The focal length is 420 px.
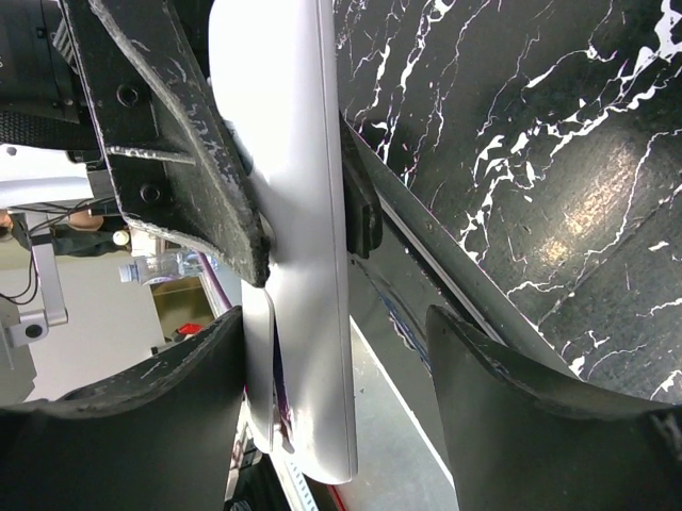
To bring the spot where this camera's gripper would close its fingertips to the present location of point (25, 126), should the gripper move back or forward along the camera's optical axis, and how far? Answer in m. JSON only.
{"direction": "forward", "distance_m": 0.040}

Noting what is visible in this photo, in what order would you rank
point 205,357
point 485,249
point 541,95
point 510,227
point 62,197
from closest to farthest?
point 205,357, point 541,95, point 510,227, point 485,249, point 62,197

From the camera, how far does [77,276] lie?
7.627 ft

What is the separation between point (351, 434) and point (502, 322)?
0.21 m

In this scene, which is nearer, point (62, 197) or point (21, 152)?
point (21, 152)

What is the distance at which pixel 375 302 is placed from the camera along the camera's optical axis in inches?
16.40

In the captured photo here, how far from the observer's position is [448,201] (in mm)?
324

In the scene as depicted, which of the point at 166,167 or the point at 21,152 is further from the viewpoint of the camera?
the point at 21,152

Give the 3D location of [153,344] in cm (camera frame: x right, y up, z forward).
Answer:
(-107.1, -47.3, 232.5)

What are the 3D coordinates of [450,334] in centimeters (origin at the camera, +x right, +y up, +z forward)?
(2.9, -2.1, 11.6)

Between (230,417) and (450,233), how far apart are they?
0.811 ft

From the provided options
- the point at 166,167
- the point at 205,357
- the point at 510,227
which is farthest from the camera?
the point at 510,227

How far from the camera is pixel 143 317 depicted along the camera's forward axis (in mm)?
2389

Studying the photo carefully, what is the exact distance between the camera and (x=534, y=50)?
0.25 meters

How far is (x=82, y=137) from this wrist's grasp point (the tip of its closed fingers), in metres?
0.17

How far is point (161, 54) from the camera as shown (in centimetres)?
9.8

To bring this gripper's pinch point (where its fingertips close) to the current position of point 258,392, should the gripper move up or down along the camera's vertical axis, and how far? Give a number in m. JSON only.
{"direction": "down", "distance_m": 0.019}

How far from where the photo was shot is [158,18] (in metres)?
0.10

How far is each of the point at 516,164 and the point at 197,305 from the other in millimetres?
2915

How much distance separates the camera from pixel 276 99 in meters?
0.08

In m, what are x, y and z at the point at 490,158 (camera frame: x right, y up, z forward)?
(0.100, 0.070, 0.286)

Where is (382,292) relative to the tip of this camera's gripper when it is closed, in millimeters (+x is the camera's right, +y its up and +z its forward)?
(38, -12, 259)

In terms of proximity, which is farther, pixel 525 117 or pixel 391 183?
pixel 391 183

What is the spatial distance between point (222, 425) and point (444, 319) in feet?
0.23

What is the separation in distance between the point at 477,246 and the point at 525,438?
0.25 m

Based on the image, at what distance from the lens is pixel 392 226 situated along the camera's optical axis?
0.39 meters

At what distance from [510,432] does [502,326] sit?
0.24 meters
